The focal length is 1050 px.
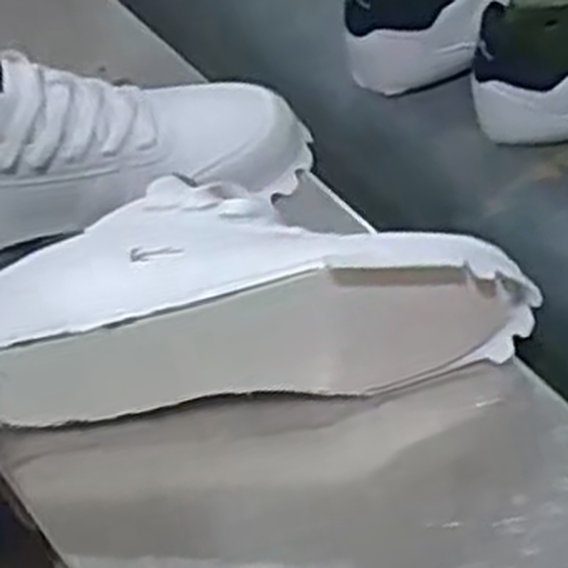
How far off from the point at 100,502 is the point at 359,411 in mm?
164

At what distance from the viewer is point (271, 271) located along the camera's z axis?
0.48m

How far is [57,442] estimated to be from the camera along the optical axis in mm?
568

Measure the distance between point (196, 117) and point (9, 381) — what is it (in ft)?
0.66

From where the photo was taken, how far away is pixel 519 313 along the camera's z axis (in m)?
0.52

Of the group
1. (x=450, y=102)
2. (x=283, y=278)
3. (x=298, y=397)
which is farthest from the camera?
(x=450, y=102)

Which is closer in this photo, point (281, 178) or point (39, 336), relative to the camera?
point (39, 336)

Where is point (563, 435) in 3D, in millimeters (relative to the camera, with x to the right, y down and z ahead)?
(138, 75, 505)

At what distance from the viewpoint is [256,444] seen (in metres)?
0.57

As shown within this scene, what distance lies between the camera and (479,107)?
0.68 meters

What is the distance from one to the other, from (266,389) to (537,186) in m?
0.25

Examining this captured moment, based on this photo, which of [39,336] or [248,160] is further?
[248,160]

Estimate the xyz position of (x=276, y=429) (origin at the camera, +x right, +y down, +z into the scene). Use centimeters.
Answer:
(-0.4, 7.8, 56.4)

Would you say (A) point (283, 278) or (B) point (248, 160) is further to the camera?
(B) point (248, 160)

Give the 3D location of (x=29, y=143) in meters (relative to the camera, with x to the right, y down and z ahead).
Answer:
(-0.131, -0.072, 0.579)

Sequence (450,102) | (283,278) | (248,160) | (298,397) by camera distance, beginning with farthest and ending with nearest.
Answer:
(450,102)
(248,160)
(298,397)
(283,278)

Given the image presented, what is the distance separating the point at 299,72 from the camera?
750 millimetres

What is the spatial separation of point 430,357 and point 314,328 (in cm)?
6.6

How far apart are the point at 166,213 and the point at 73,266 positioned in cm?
5.3

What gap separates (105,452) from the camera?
57.6 centimetres

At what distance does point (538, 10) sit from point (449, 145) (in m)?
0.12

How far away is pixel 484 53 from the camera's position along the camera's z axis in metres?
0.67

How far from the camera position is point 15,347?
509 mm
